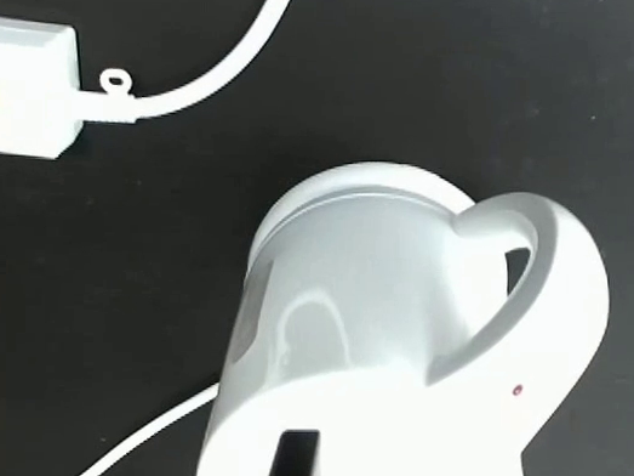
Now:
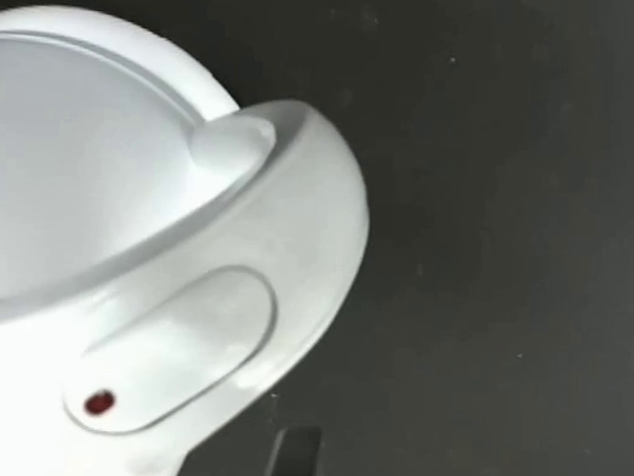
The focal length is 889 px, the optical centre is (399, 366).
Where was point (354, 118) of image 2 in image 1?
[539, 177]
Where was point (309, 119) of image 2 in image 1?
[554, 209]
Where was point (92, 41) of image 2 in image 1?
[368, 184]
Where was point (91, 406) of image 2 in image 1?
[514, 392]
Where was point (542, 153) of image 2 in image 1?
out of view
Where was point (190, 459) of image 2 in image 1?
hidden
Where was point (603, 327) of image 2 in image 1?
out of view
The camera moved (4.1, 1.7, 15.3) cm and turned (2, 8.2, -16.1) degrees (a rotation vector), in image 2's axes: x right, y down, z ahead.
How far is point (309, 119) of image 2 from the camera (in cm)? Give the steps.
Same point in image 1: (554, 209)
Lens distortion: small
Corrected for the turn = (554, 209) rotated by (-2, -8.2, 16.1) degrees = (459, 273)
Disparity in y = 273 − 119 = 154 px
Pixels from centre = 273 − 366 = -93 px
Depth = (focal length × move down − pixels from centre × move ahead) ÷ disparity = (889 × 1.7 − (-93) × 15.3) ÷ 154 = (1511.3 − (-1422.9)) ÷ 154 = 2934.2 ÷ 154 = 19.1 cm
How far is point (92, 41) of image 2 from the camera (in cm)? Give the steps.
Same point in image 1: (368, 184)
Lens distortion: small
Corrected for the turn = (368, 184) rotated by (-2, -8.2, 16.1) degrees = (289, 195)
Disparity in x = 289 − 92 = 197 px
Pixels from centre = 289 − 399 = -110 px
Depth = (focal length × move right − pixels from centre × move ahead) ÷ disparity = (889 × 4.1 − (-110) × 15.3) ÷ 197 = (3644.9 − (-1683)) ÷ 197 = 5327.9 ÷ 197 = 27.0 cm
